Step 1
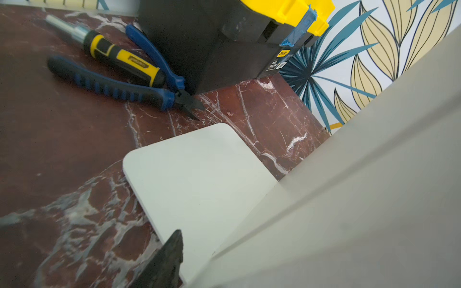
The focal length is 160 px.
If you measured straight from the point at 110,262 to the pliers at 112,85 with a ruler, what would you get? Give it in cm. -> 14.9
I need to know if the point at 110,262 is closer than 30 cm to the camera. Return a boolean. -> true
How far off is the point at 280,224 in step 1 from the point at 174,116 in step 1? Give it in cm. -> 16.7
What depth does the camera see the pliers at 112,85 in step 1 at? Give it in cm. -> 16.5
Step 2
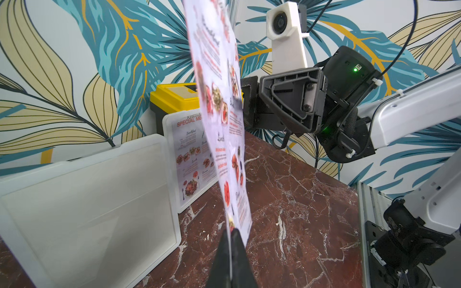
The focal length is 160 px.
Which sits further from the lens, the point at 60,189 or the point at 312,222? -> point at 312,222
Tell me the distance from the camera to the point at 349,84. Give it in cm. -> 22.6
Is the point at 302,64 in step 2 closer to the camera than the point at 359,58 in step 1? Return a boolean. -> true
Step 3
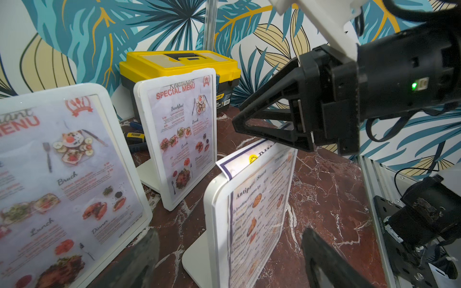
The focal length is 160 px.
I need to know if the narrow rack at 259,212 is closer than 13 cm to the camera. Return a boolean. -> false
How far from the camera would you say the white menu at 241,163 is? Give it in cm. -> 12.6
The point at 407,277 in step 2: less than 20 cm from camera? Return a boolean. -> false
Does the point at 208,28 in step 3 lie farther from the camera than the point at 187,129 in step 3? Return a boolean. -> true
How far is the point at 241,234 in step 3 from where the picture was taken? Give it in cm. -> 15.8
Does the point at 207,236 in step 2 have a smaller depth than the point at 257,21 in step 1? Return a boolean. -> false
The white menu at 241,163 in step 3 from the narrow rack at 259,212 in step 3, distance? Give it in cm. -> 8.2
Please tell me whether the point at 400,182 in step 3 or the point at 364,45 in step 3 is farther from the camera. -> point at 400,182 in step 3
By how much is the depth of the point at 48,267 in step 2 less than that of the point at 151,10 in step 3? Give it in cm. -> 29.9
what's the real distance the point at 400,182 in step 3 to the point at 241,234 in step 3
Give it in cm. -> 67.2
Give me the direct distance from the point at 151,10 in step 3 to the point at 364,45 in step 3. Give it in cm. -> 57.0
